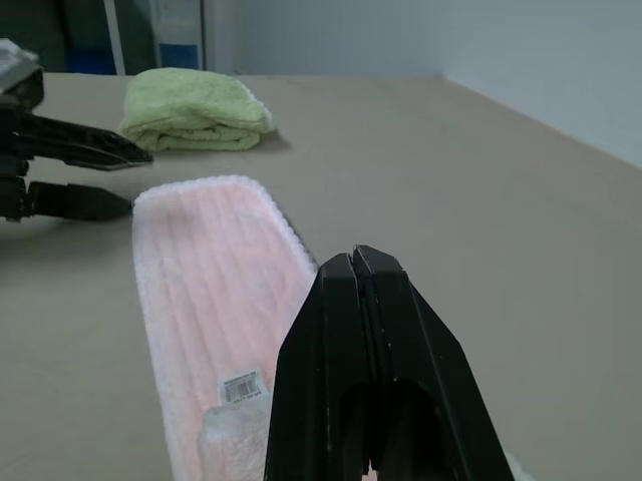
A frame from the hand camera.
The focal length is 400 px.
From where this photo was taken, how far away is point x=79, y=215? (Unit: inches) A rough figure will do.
Approximately 12 inches.
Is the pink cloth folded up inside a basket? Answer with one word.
No
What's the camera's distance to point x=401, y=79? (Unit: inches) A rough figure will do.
Around 33 inches.
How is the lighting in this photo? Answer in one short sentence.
The lighting is rather dim, with a cool, muted look.
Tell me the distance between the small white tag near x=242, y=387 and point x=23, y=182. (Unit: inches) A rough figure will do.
Straight line: 8 inches.
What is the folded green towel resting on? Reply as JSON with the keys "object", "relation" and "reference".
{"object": "folded green towel", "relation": "on", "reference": "table"}
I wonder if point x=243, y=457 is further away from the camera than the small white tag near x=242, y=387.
Nope
